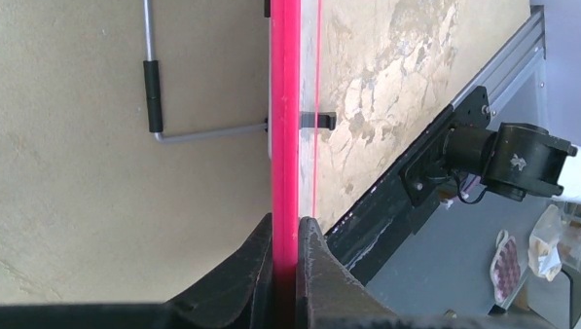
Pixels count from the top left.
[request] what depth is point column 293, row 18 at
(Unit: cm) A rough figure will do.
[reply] 8
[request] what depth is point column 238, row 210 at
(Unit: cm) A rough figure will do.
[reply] 39
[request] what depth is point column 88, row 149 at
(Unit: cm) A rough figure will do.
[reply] 30
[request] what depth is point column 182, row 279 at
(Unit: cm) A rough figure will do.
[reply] 37
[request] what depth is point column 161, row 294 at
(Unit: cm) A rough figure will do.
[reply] 36
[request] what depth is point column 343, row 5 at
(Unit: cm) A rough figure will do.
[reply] 40
